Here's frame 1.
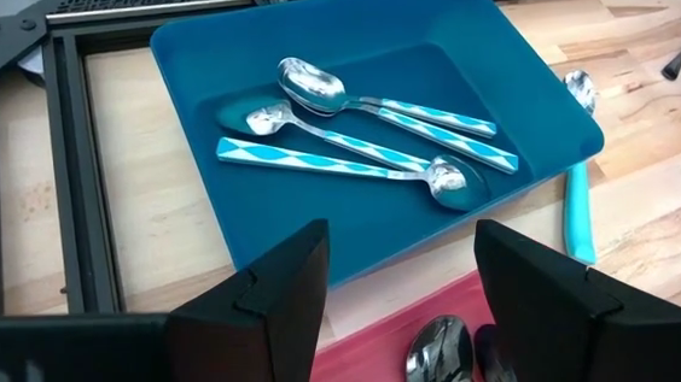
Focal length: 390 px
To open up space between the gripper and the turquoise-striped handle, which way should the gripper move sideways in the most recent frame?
Left
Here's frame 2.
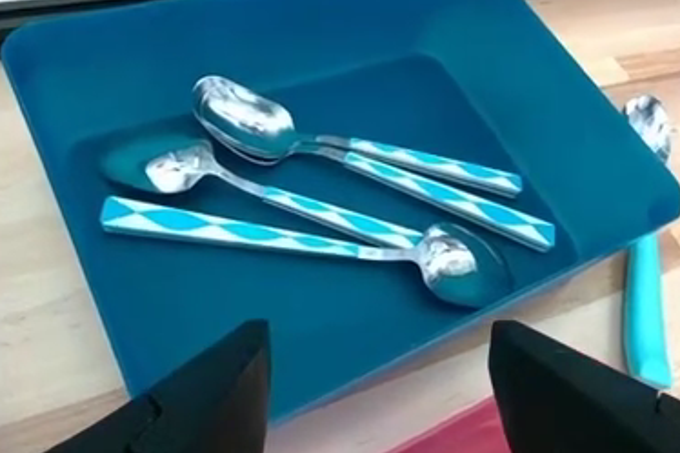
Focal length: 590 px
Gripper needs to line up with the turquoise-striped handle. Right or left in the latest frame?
Right
